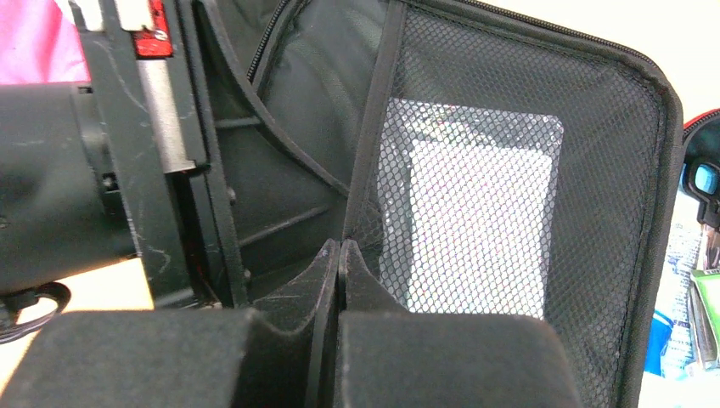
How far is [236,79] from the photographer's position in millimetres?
111

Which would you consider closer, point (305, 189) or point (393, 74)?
point (305, 189)

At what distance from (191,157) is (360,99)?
101mm

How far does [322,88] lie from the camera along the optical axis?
0.179 metres

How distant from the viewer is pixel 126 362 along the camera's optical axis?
0.031 m

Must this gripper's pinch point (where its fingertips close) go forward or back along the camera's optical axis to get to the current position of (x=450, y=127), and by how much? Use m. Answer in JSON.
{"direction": "forward", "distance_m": 0.030}

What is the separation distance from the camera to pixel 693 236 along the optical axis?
243 mm

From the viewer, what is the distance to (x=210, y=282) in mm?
112

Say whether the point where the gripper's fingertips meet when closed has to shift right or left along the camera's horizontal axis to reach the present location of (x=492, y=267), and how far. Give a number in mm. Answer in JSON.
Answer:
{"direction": "right", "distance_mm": 70}

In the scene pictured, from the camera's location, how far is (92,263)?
0.332 ft

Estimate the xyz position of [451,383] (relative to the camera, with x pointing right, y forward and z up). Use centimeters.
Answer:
(0.8, 3.0, -1.5)

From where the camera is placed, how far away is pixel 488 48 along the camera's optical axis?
0.191 m

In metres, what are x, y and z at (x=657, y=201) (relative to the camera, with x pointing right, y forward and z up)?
(0.150, 0.181, 0.001)

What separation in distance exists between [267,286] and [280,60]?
0.110 m

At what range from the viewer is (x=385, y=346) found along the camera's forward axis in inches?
1.24

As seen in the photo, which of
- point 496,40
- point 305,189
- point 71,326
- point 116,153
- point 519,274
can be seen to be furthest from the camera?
point 496,40

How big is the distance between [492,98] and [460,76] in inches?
0.77

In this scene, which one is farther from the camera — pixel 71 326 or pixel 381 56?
pixel 381 56

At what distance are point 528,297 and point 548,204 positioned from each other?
0.047 metres

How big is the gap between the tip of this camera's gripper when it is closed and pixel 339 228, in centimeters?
1.4

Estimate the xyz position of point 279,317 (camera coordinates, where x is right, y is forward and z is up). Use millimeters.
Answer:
(-16, 75, -24)

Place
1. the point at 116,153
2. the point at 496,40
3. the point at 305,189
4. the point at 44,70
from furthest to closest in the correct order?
the point at 44,70 → the point at 496,40 → the point at 305,189 → the point at 116,153

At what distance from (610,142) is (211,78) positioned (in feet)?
0.630

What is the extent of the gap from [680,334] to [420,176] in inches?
8.19

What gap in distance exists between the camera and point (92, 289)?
297 millimetres

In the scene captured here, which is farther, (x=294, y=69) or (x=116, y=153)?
(x=294, y=69)

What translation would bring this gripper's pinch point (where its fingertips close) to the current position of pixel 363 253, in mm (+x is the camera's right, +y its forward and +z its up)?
(9, 11, -3)
